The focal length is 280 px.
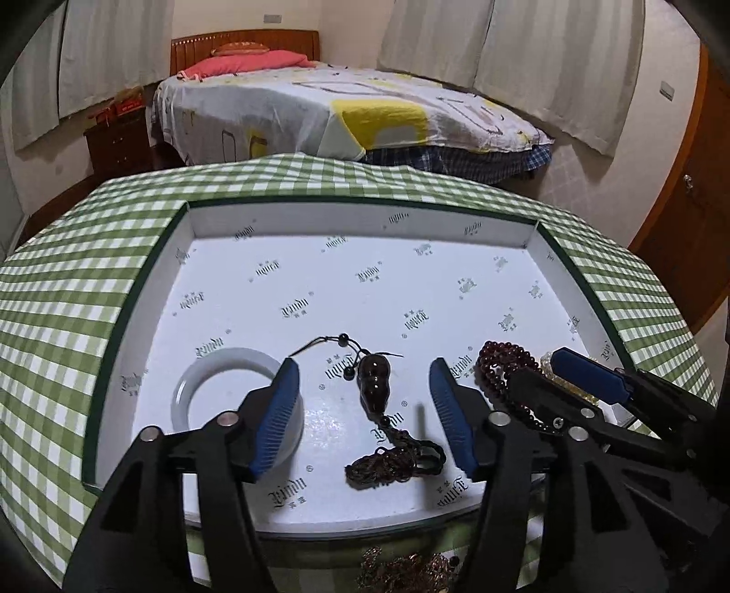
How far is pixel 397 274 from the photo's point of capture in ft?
0.670

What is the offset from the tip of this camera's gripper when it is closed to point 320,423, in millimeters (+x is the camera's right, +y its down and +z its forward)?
(-21, 28, -4)

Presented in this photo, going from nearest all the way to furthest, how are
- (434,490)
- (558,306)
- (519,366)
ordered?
(434,490), (519,366), (558,306)

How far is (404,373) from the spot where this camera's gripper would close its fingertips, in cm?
3.2

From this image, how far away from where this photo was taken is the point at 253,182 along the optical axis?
27.0 cm

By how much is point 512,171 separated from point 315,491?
1258mm

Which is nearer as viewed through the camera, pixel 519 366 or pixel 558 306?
pixel 519 366

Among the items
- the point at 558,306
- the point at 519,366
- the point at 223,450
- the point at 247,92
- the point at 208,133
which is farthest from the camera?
the point at 208,133

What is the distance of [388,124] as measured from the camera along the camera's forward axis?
41.7 cm

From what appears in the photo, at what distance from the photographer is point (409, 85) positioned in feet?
2.998

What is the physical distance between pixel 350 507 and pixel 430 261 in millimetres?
181

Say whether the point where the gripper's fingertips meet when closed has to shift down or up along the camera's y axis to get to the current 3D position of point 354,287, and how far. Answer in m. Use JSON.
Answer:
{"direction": "up", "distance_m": 0.040}

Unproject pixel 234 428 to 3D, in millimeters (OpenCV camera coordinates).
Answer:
(-37, 38, 67)

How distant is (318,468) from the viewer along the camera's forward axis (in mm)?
111

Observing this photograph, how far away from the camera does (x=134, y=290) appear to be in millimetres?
122

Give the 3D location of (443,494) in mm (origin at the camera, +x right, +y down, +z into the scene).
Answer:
(38, 97, 107)

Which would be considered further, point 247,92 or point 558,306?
point 247,92

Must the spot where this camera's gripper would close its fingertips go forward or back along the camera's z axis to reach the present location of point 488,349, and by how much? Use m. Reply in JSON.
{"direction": "forward", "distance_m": 0.021}

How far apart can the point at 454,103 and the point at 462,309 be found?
907mm

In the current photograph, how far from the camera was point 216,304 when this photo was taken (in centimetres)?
16.3

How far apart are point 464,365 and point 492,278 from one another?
9.4 cm

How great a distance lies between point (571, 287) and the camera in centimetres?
20.0

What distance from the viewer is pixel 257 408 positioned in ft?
0.259

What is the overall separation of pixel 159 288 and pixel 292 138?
0.379 metres

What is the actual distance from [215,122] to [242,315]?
75.7 centimetres

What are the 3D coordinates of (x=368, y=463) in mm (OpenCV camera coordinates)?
(2, 75, 109)
